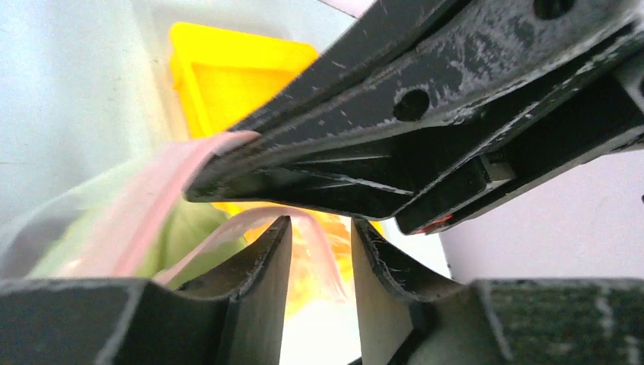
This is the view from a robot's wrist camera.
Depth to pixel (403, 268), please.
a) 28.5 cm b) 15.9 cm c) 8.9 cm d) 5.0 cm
c
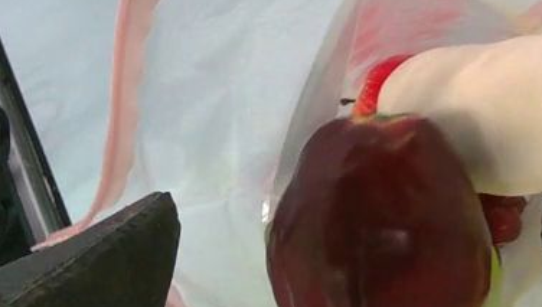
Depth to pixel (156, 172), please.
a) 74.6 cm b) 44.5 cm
b
